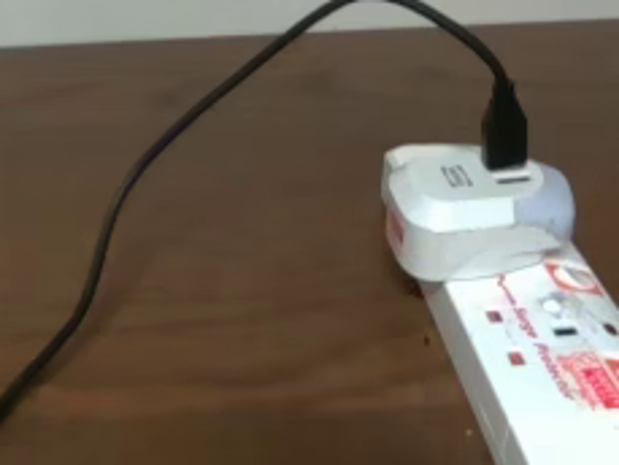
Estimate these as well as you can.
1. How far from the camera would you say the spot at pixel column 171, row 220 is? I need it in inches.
16.7 inches
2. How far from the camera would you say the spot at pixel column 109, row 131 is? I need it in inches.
19.4 inches
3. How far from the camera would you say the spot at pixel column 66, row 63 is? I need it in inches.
22.5 inches
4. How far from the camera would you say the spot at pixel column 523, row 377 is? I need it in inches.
12.3 inches
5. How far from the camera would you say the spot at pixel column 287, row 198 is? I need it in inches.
17.4 inches
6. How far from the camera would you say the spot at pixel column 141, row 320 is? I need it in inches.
14.3 inches
